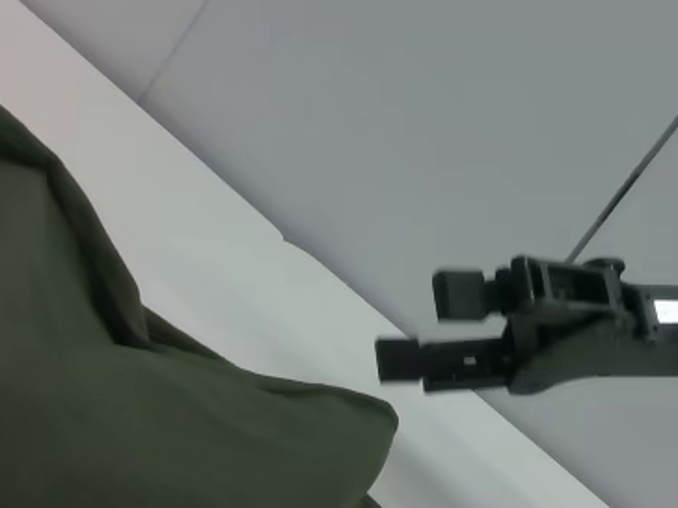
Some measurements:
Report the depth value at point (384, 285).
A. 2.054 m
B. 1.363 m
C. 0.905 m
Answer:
C. 0.905 m
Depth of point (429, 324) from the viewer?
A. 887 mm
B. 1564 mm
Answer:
A. 887 mm
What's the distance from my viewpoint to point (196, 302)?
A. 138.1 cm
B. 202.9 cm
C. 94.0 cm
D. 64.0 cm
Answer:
D. 64.0 cm
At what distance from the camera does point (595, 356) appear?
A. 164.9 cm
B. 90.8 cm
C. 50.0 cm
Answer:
C. 50.0 cm
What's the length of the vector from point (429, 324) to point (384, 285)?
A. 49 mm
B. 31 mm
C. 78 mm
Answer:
A. 49 mm
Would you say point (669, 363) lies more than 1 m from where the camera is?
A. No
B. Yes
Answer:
A. No
